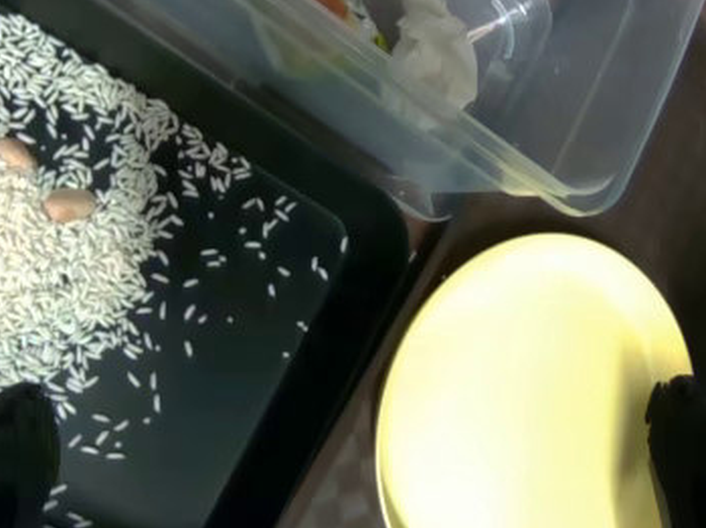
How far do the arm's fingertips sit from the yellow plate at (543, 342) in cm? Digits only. 26.5
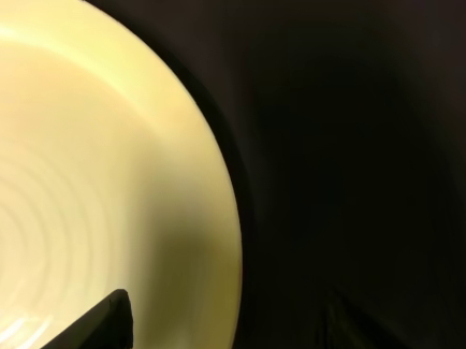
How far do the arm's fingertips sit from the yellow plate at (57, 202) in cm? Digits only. 7.0
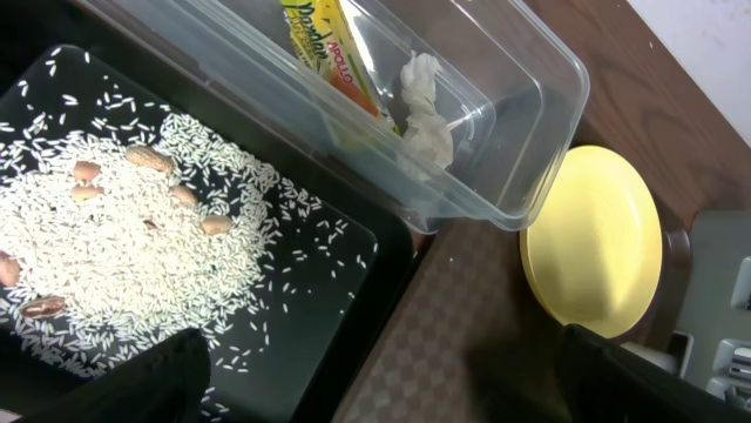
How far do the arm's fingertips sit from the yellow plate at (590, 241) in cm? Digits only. 36.0
